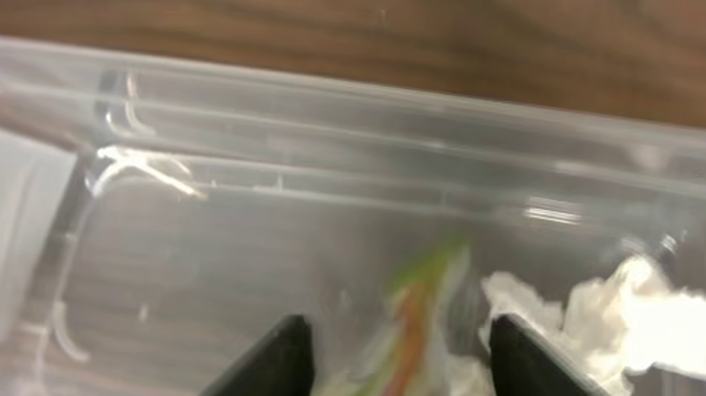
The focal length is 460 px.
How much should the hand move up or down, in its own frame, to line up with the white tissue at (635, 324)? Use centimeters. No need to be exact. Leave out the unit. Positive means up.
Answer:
-5
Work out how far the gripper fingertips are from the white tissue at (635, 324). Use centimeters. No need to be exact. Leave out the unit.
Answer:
12
